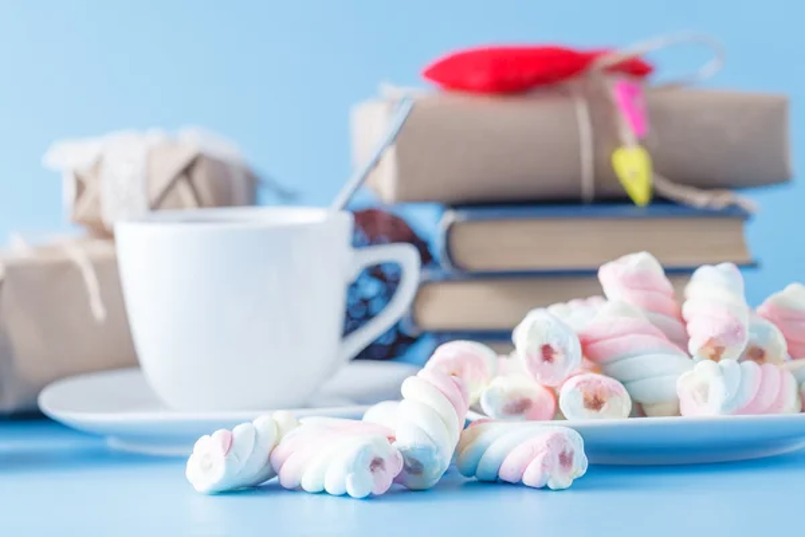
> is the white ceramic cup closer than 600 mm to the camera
no
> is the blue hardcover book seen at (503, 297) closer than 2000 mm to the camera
yes
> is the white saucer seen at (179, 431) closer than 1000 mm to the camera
yes
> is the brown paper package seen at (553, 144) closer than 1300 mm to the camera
yes
